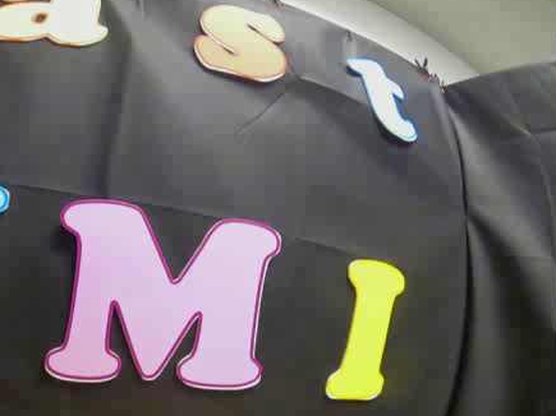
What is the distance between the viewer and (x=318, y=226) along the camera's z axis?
2.319 ft

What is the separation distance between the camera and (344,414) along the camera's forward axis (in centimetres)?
66.7

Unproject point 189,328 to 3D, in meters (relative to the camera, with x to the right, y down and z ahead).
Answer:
(-0.128, 0.205, 0.576)

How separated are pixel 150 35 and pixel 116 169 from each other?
31.7 cm

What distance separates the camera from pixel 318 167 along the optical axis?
73.4 cm

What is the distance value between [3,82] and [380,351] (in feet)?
2.753

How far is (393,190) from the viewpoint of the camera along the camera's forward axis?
0.804m

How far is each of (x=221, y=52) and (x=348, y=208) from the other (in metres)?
0.389

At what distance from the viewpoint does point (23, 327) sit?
0.465 m

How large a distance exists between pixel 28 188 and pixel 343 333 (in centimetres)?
58.1

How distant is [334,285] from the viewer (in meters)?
0.702

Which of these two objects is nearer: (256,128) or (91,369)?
(91,369)

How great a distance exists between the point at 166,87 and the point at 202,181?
0.197 metres

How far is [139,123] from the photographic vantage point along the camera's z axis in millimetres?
623

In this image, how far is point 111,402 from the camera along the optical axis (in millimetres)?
496

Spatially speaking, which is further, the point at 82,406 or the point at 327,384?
the point at 327,384

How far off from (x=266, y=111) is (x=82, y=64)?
0.330 meters

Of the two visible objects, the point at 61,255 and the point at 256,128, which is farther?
the point at 256,128

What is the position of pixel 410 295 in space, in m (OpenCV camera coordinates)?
(0.276, 0.171, 0.783)

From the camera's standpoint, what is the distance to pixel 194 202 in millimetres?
629

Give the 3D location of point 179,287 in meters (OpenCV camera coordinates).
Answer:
(-0.144, 0.134, 0.578)
